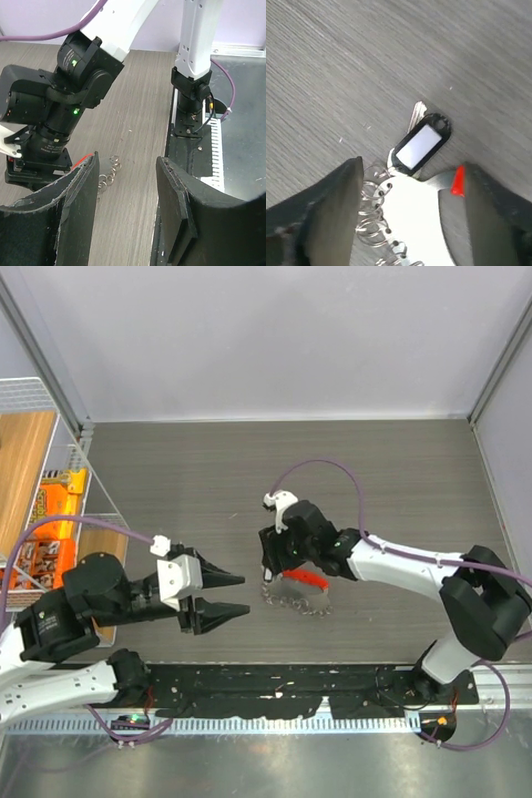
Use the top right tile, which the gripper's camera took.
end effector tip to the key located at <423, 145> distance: 0.068 m
